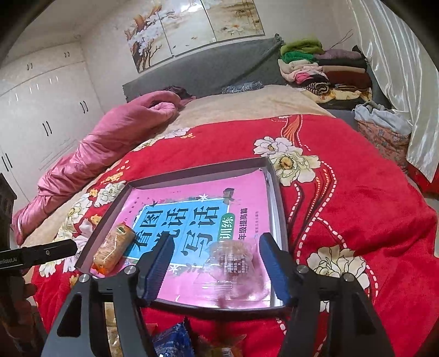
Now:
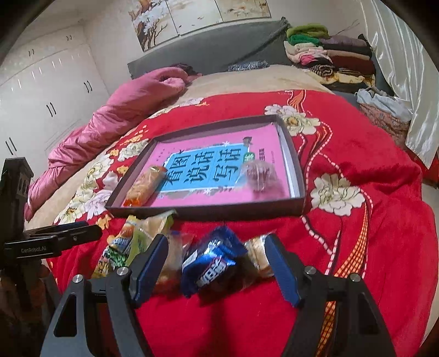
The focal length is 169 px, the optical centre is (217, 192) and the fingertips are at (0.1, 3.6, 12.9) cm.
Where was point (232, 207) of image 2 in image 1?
[196, 309]
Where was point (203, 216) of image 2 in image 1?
[167, 305]
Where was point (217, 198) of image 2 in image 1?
[182, 282]
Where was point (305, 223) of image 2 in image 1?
[284, 329]
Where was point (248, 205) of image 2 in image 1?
[215, 310]
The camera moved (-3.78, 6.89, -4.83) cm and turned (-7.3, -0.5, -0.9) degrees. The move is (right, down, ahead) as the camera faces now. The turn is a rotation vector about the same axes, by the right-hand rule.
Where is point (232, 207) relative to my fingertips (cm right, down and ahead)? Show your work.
In image 1: (196, 309)
Lens distortion: too large to triangulate
Depth ≈ 17.9 cm
Right of the camera = (x − centre x) × depth / focal length = (232 − 217) × 17.9 / 169 = 1.6 cm
Down from the camera = (y − centre y) × depth / focal length = (207 − 192) × 17.9 / 169 = 1.6 cm
Offset = (right, down, depth) − fingertips = (1.6, 1.6, 17.9) − (0.1, 3.6, 12.9) = (1.5, -2.0, 5.0) cm
Between the fingers? no
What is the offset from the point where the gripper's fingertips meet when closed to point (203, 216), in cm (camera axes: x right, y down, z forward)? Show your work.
In image 1: (167, 305)
Lens distortion: too large to triangulate
Depth ≈ 19.7 cm
Right of the camera = (x − centre x) × depth / focal length = (203 − 217) × 19.7 / 169 = -1.6 cm
Down from the camera = (y − centre y) × depth / focal length = (216 − 192) × 19.7 / 169 = 2.8 cm
Offset = (right, down, depth) − fingertips = (-1.6, 2.8, 19.7) − (0.1, 3.6, 12.9) = (-1.7, -0.8, 6.8) cm
Between the fingers? no
